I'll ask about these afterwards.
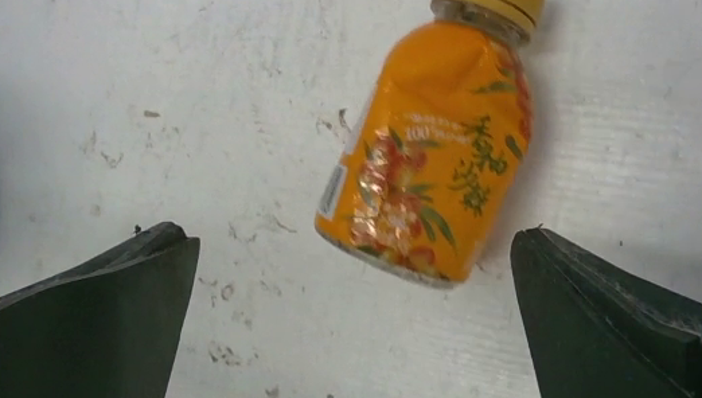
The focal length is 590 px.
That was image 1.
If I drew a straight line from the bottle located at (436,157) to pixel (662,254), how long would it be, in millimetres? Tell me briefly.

93 mm

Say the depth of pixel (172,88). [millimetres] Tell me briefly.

Around 326 mm.

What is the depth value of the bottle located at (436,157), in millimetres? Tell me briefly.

Maybe 194 mm.

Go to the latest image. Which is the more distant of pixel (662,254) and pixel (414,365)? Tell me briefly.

Pixel (414,365) is the more distant one.

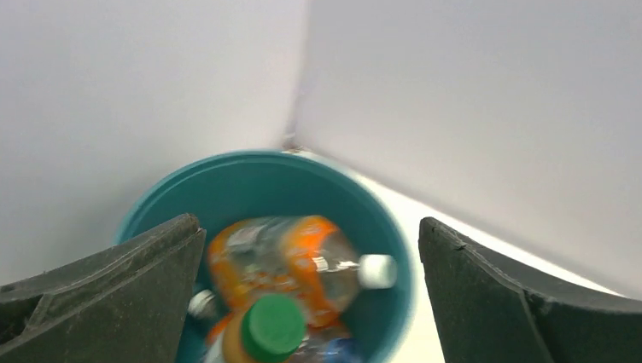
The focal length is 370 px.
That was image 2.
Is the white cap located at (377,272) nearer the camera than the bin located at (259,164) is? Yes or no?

yes

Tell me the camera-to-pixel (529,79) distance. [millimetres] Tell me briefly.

About 537 mm.

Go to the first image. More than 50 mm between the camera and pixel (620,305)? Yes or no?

yes

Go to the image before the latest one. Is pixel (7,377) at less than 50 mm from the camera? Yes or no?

no

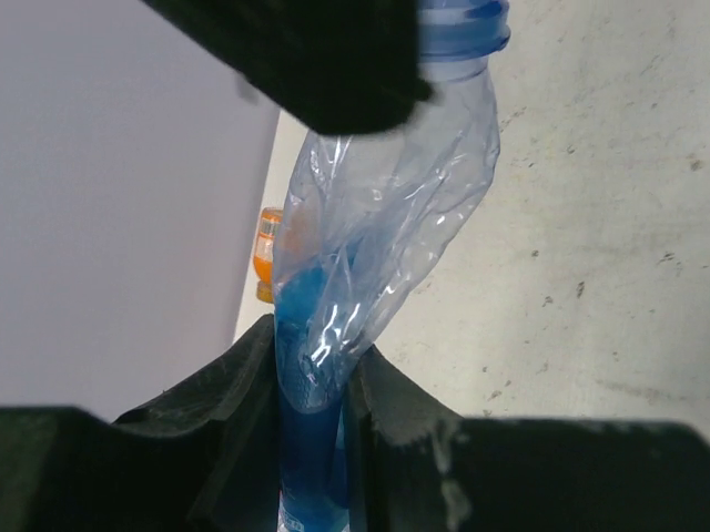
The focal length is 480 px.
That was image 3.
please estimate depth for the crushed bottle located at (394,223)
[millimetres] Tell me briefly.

The camera is 114 mm from the crushed bottle located at (394,223).

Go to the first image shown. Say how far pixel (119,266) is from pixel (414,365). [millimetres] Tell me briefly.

Roughly 174 mm.

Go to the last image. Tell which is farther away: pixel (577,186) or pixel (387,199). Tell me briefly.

Probably pixel (577,186).

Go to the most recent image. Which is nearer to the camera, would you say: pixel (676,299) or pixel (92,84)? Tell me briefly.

Should be pixel (676,299).

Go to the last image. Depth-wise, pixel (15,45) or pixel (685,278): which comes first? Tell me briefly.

Pixel (685,278) is closer.

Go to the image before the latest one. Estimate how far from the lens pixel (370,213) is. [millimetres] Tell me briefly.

The depth is 361 mm.

